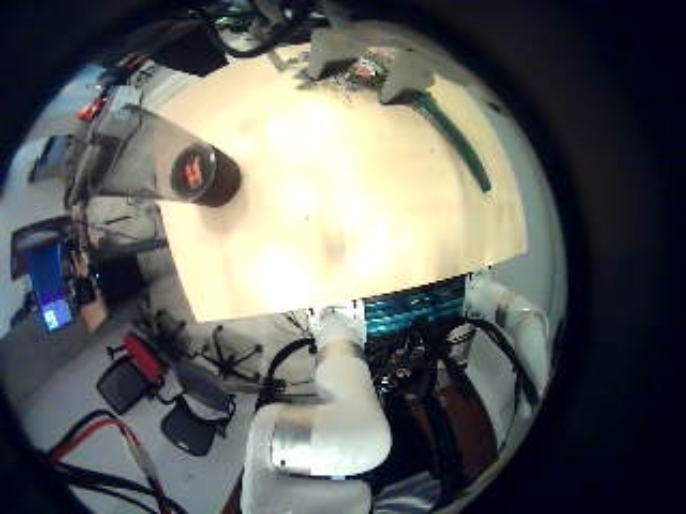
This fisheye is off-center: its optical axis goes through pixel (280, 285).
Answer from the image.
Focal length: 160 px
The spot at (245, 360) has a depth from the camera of 146.4 centimetres.
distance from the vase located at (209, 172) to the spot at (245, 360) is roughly 157.7 centimetres
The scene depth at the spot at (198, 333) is 145.8 centimetres.
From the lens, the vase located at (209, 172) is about 20.5 centimetres away.
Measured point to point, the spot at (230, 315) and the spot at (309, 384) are 144.4 centimetres apart.
